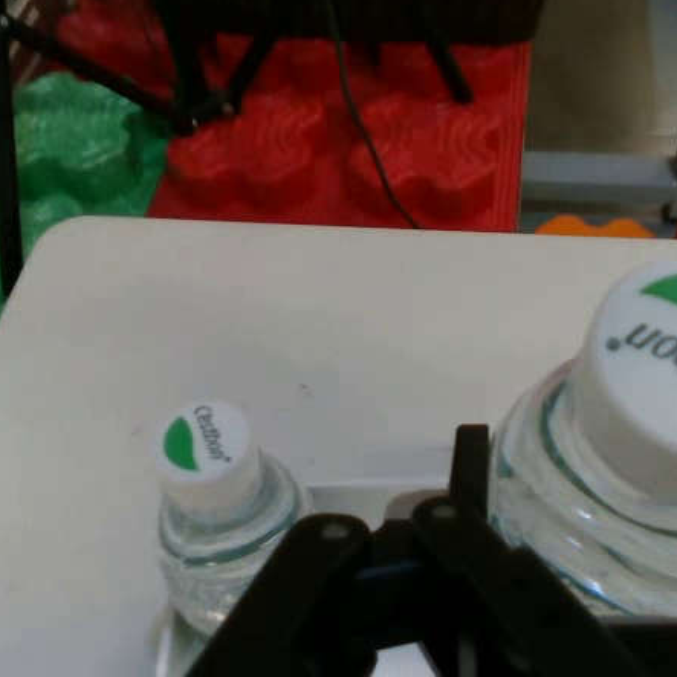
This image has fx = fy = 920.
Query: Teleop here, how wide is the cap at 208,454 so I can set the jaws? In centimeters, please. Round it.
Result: about 3 centimetres
